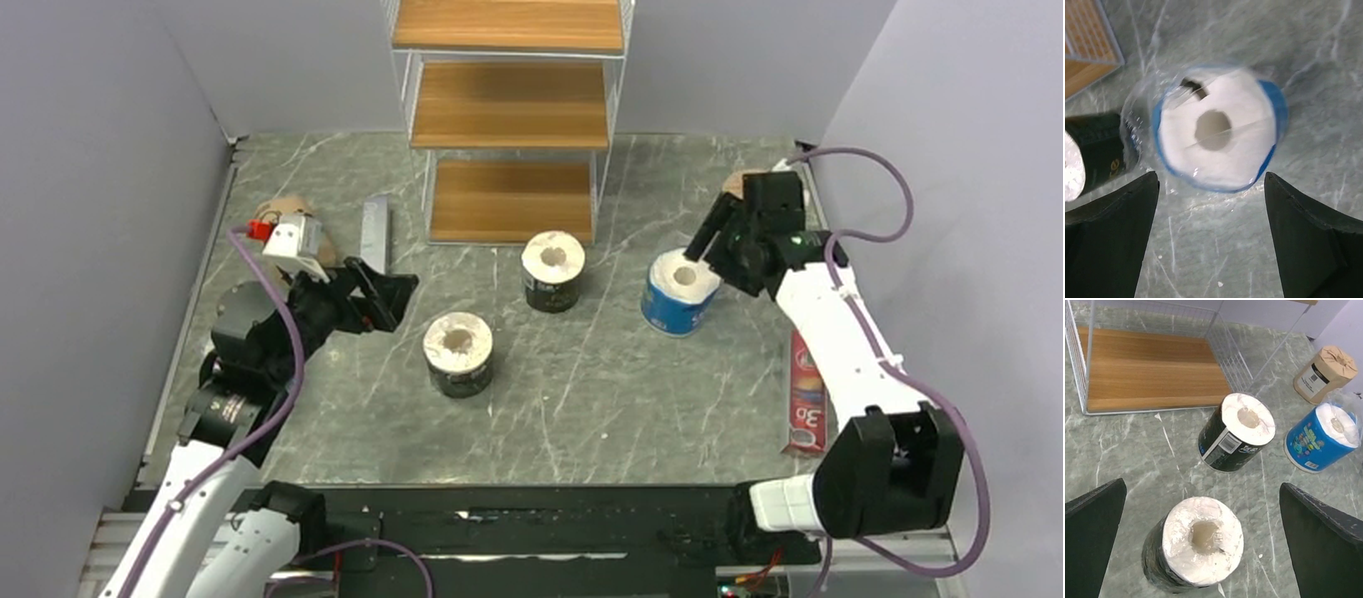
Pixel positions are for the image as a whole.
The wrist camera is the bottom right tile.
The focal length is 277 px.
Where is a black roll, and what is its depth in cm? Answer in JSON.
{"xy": [1192, 545], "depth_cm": 29.8}
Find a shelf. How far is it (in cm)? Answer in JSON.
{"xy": [1150, 368], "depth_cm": 52.4}
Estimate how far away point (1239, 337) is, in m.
0.729
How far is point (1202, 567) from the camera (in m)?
0.290
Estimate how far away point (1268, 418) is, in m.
0.453
